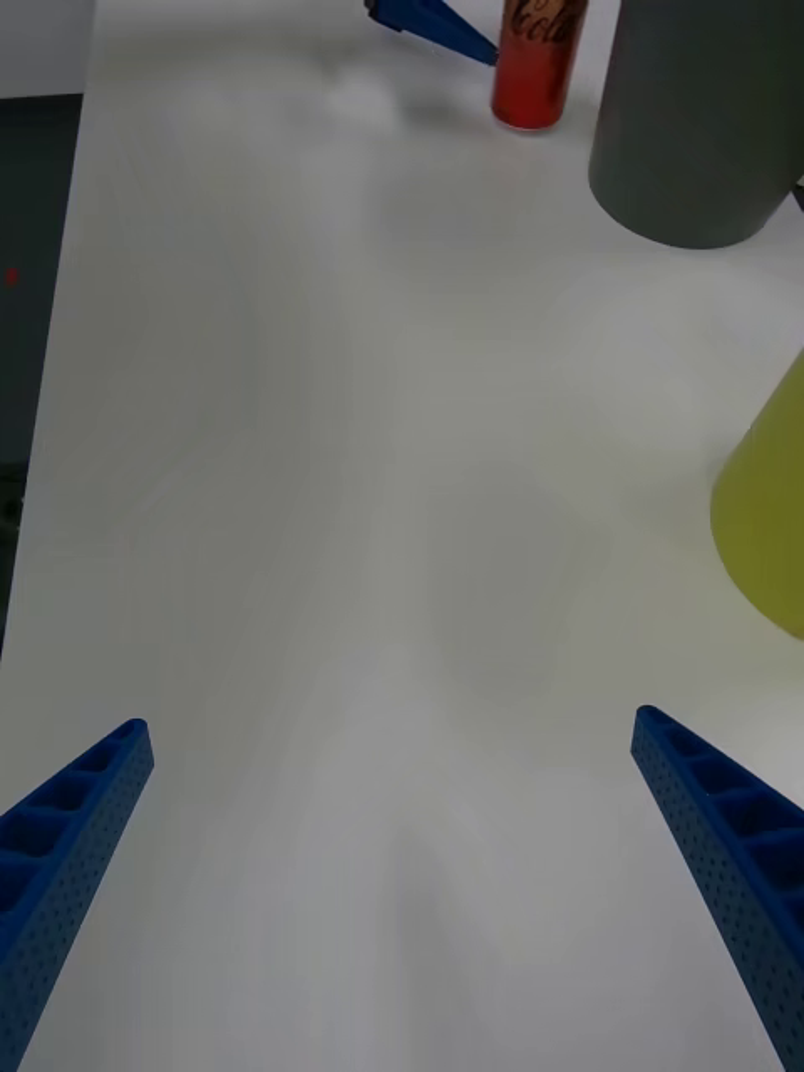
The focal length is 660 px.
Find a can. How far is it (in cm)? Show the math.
Pixel: (536, 51)
Edges: (500, 56), (571, 68)
Size in pixels = sqrt((571 - 500)**2 + (68 - 56)**2) = 72 px
True size ~ 6.1 cm
Depth = focal length * true size / size in pixels = 660 * 6.1 / 72 = 55.9 cm
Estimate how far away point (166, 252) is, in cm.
47.4
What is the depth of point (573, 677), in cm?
36.3
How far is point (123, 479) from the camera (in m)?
0.388
